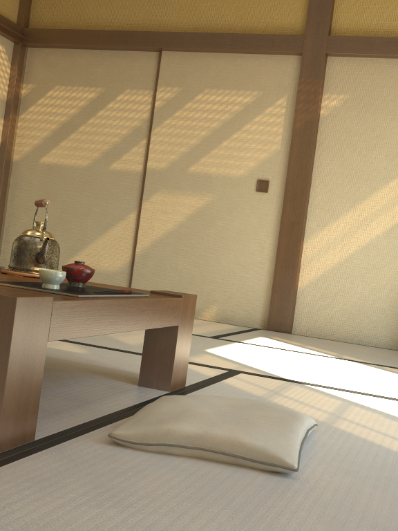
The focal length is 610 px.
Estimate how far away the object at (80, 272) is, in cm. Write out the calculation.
Edge pixels: (62, 270), (95, 270)
Real size ≈ 10.4 cm
Size in the image = 95 - 62 = 33 px
Depth = focal length × real size / size in the image = 610 × 10.4 / 33 = 192.2 cm
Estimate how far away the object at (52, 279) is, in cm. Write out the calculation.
Edge pixels: (39, 275), (65, 275)
Real size ≈ 7.7 cm
Size in the image = 65 - 39 = 26 px
Depth = focal length × real size / size in the image = 610 × 7.7 / 26 = 180.7 cm
